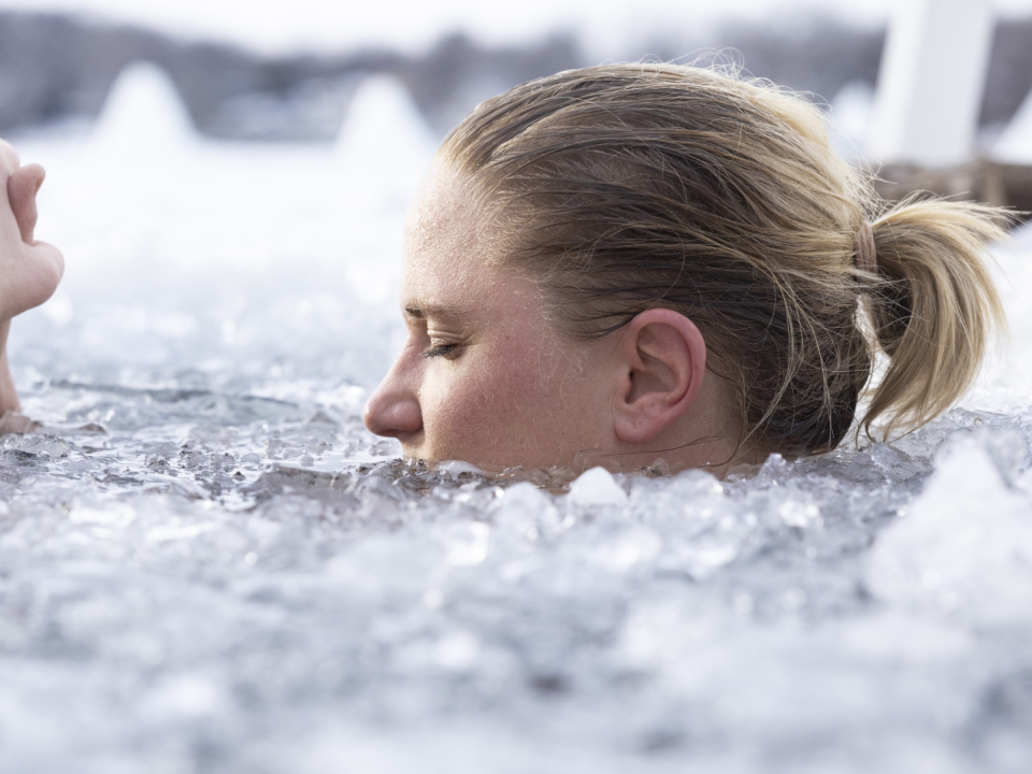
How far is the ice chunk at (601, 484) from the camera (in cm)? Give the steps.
Opposite edges: (567, 496), (626, 494)
True size ≈ 6.6 cm
Apparent size = √((626 − 567)² + (496 − 494)²) = 59 px
Focal length ≈ 940 px
Distance from the camera = focal length × true size / apparent size = 940 × 6.6 / 59 = 105.2 cm
